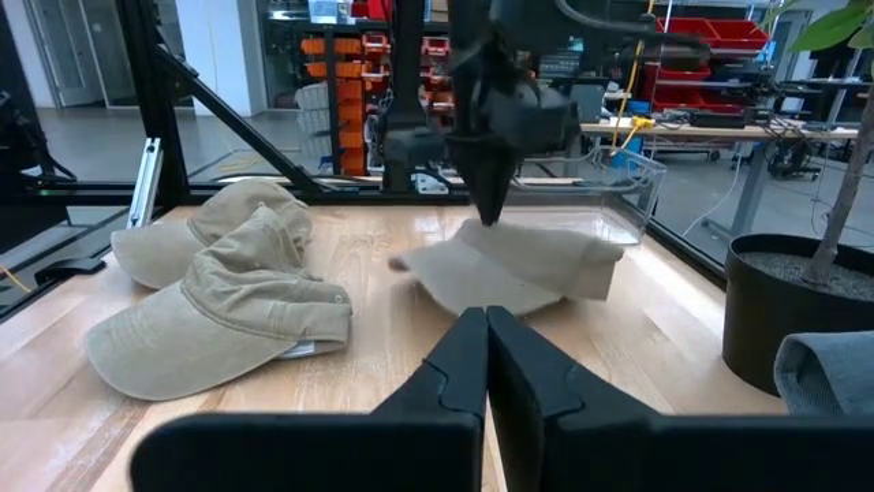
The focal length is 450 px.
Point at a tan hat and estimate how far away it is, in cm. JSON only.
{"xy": [508, 265], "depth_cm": 42.5}
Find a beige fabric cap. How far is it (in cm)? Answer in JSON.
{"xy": [156, 248], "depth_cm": 45.9}
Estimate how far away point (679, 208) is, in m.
3.07
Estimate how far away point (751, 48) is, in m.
3.48
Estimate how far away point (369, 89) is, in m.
2.37
